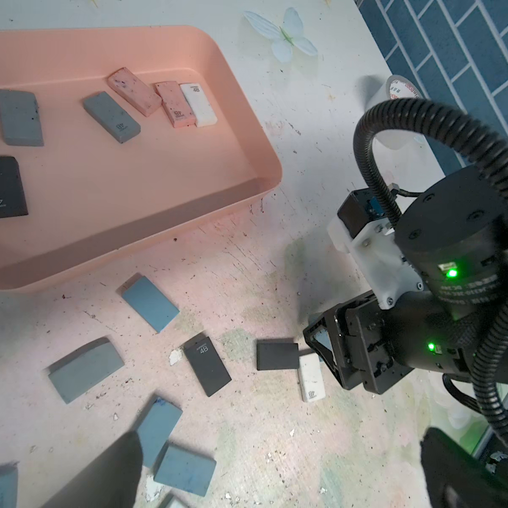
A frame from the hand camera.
If the camera pans steadily, which direction, right or left, makes the grey eraser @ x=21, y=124 drop out of view soonest? Right.
Is the grey eraser neither right of the centre nor in the exact middle of the photo? Yes.
